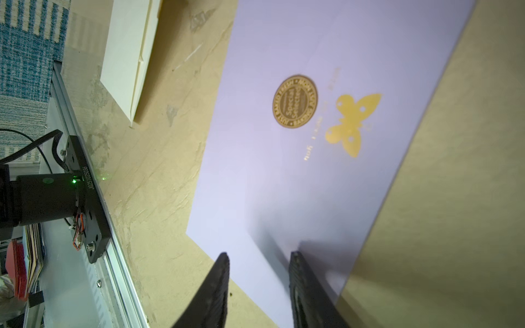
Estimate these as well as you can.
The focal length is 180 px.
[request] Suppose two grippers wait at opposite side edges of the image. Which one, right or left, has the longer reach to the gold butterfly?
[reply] left
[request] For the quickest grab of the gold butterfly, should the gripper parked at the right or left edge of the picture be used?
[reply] right
